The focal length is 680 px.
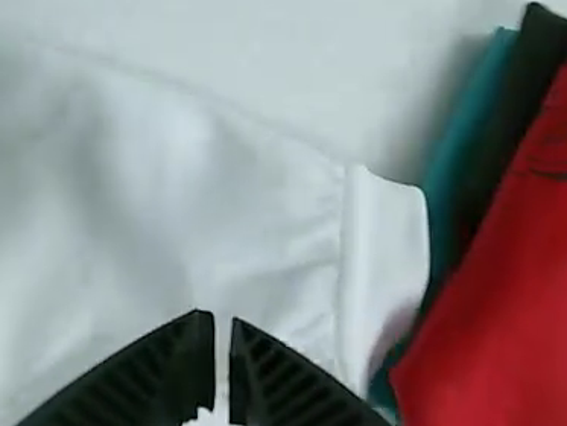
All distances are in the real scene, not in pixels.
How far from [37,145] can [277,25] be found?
0.288 feet

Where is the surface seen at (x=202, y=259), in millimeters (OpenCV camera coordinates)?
(-25, 14, 208)

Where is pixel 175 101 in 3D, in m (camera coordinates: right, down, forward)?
(-0.034, -0.035, 0.215)

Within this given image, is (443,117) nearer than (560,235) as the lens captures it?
No

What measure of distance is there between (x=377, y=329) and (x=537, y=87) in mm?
91

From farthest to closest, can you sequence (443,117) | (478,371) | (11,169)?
(443,117) > (11,169) > (478,371)

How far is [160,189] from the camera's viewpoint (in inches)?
8.16

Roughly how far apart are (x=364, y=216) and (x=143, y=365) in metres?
0.11

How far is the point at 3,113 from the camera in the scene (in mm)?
202

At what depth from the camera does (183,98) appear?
0.22m

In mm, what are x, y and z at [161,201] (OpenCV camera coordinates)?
(-37, -3, 207)

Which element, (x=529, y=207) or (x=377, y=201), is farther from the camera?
(x=377, y=201)

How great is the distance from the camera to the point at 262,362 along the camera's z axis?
11.8 cm

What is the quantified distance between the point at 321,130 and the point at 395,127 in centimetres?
2.7

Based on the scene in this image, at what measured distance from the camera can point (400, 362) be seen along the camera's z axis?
0.593 feet

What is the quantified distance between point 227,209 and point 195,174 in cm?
1.5

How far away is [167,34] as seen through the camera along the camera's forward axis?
0.22m

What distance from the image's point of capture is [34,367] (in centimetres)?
19.3

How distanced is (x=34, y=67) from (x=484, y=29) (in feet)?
0.51

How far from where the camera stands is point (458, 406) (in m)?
0.17

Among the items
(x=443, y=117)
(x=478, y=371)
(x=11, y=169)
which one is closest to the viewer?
(x=478, y=371)

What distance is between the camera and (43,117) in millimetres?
205

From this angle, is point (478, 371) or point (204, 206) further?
point (204, 206)
